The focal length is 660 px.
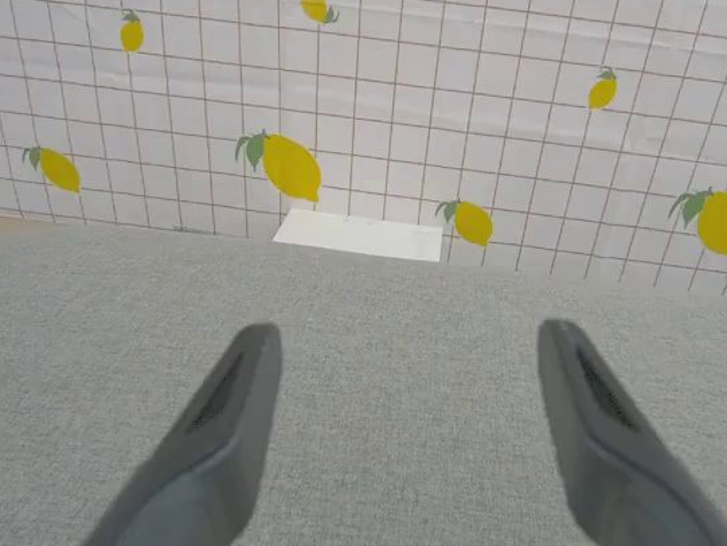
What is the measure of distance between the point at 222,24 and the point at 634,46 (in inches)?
19.74

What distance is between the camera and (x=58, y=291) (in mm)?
362

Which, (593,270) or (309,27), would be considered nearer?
(309,27)

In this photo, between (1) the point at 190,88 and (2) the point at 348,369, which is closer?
(2) the point at 348,369

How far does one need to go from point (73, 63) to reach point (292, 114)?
0.978 feet

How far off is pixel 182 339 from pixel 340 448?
4.25 inches

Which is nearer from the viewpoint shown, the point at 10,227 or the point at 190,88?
the point at 190,88

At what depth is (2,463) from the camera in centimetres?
24.7

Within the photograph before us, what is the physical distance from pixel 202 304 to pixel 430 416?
5.60 inches

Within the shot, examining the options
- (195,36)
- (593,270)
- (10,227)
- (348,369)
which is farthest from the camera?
(10,227)

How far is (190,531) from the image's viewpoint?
74 millimetres

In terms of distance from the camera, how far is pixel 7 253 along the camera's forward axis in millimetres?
410

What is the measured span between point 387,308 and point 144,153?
0.693 m

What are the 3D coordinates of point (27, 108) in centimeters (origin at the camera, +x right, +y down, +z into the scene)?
(-46.6, -22.9, 92.8)

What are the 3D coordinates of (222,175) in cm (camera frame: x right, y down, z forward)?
(-19.9, -13.8, 94.0)

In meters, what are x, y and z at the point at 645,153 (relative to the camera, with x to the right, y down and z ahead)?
(0.364, -0.154, 0.839)

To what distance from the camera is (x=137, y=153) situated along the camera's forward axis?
94.1cm

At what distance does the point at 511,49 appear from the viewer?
31.39 inches

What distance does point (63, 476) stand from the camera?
0.794 ft

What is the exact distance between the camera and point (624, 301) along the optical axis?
384 millimetres

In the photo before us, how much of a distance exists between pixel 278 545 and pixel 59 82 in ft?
2.810

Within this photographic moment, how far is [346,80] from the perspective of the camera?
844 millimetres

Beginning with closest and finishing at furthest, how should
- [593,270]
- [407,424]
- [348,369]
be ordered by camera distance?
1. [407,424]
2. [348,369]
3. [593,270]
